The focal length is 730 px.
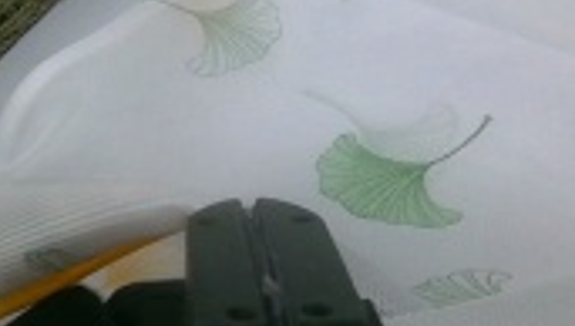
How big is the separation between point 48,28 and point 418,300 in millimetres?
208

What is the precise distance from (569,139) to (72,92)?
187 mm

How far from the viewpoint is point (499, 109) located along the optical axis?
0.848 feet

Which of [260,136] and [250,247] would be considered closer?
[250,247]

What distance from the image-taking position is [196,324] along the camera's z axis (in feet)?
0.262

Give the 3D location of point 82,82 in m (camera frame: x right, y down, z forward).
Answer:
(-0.086, -0.034, 0.301)

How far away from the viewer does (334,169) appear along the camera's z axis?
0.843 ft

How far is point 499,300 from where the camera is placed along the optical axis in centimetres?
22.2

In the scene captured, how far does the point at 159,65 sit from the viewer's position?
29.9cm

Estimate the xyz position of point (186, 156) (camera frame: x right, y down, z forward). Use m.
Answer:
(-0.038, -0.002, 0.270)

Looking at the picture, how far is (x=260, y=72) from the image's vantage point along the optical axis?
0.940 ft

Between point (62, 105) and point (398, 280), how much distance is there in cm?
15.5

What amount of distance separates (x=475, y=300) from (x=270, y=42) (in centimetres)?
13.0

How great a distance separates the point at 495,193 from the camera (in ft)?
0.792

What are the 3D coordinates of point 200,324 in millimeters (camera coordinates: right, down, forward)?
(-10, 18, 80)

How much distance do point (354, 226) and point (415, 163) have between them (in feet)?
0.100

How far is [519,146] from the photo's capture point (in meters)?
0.250

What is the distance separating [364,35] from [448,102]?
4.5cm

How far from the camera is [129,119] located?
0.285 metres
